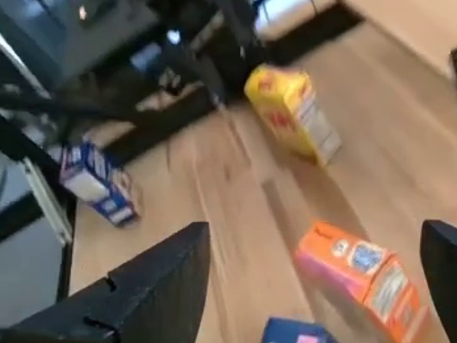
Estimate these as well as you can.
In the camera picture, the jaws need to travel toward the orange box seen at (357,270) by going down.
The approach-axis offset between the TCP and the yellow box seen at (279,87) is 378 mm.
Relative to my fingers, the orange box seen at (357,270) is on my right.
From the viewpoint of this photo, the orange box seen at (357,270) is 292 mm away.
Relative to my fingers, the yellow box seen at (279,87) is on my left.
